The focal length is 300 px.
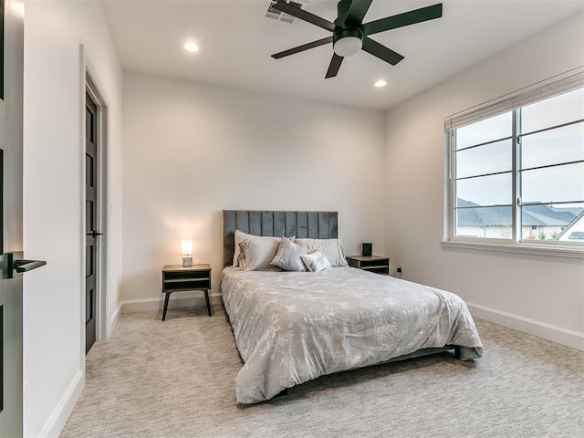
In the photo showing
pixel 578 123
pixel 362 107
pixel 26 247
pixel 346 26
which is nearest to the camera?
pixel 26 247

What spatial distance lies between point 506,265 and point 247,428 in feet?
10.2

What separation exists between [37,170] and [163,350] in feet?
6.00

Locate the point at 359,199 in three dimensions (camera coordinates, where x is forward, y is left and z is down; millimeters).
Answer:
(4902, -1119, -323)

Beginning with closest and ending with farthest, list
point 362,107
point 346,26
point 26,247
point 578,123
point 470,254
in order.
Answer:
point 26,247
point 346,26
point 578,123
point 470,254
point 362,107

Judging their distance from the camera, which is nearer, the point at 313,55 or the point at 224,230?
the point at 313,55

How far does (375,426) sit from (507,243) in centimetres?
267

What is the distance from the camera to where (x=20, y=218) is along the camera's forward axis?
99 centimetres

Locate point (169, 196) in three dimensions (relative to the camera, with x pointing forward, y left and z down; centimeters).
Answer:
(389, 160, -29)

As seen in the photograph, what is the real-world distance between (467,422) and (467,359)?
0.85 meters

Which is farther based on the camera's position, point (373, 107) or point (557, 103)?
point (373, 107)

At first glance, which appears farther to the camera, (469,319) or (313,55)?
(313,55)

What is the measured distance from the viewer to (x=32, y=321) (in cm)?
133

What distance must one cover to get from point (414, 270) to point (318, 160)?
7.26ft

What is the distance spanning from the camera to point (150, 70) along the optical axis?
3725 mm

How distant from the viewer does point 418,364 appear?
2354mm

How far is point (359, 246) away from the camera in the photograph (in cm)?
490

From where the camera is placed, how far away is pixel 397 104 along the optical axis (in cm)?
476

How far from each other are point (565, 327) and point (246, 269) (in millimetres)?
3187

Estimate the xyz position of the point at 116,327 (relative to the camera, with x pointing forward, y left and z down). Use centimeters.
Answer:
(314, 185, 114)

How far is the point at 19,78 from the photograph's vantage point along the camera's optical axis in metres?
0.98

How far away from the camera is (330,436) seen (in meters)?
1.55

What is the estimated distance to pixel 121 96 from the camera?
3682 millimetres
